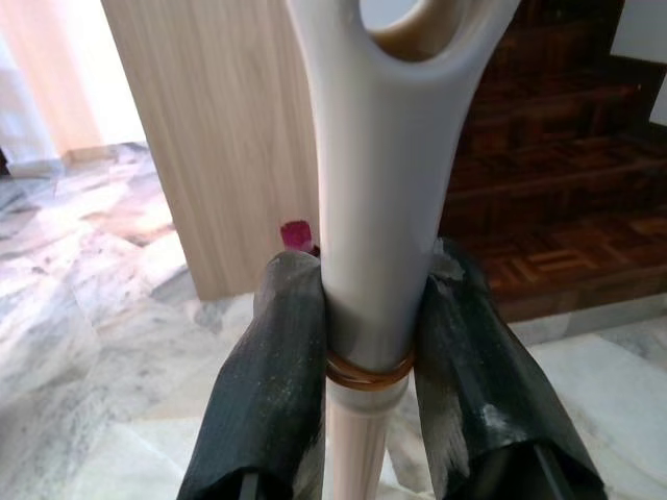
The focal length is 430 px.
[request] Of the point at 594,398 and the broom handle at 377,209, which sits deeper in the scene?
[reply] point at 594,398
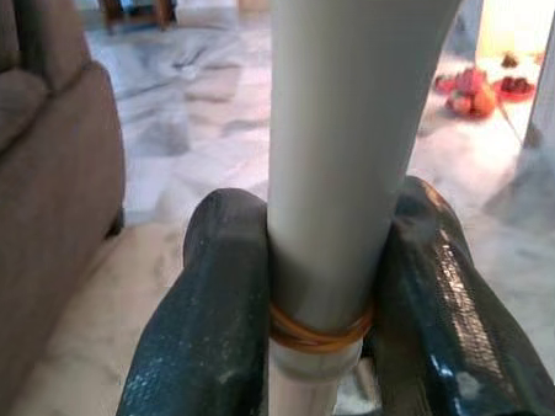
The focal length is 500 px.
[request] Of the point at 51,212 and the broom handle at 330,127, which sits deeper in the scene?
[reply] point at 51,212
